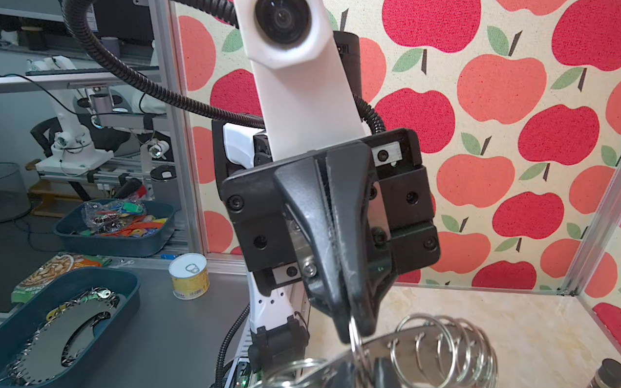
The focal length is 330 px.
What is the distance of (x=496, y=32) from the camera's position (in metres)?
0.586

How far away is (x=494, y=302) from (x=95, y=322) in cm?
87.4

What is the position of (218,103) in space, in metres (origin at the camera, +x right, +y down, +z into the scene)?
(-0.187, -0.181, 0.739)

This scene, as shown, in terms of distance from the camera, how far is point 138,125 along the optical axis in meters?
0.868

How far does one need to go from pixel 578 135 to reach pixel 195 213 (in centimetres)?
91.5

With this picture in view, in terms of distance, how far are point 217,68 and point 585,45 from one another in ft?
2.451

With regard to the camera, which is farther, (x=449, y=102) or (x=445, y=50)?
(x=449, y=102)

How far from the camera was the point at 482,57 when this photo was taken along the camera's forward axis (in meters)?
0.610

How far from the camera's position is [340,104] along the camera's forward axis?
16.6 centimetres

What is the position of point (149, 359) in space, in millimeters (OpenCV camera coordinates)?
(-288, 285, 666)

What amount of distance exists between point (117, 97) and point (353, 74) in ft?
2.698

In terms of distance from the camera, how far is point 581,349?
64.7 cm

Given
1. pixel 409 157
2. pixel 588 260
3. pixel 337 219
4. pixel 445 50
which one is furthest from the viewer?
pixel 588 260

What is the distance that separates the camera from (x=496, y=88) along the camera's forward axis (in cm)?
63.3

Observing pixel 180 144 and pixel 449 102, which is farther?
pixel 180 144

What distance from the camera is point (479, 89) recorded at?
2.092 feet

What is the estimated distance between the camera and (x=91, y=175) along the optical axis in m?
1.235

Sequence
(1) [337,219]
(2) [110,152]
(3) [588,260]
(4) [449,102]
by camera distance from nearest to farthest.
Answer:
(1) [337,219] → (4) [449,102] → (3) [588,260] → (2) [110,152]

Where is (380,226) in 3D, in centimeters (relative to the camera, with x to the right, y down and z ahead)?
(3.5, 1.4, 15.6)

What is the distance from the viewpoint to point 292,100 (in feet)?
0.530

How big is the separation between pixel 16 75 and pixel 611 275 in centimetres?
138.2

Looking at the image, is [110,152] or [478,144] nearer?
[478,144]

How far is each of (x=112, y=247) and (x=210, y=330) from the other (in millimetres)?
357
